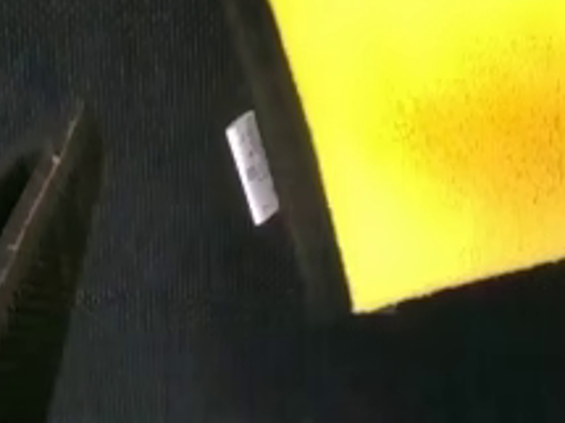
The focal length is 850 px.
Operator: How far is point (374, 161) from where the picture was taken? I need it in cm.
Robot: 18.7 cm
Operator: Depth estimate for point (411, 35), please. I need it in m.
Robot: 0.180 m
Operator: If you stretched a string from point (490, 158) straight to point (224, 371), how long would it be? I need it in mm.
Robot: 83 mm
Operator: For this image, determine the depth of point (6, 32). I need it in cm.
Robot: 18.8 cm
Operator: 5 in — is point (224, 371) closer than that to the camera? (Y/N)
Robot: N
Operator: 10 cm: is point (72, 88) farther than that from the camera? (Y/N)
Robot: Y
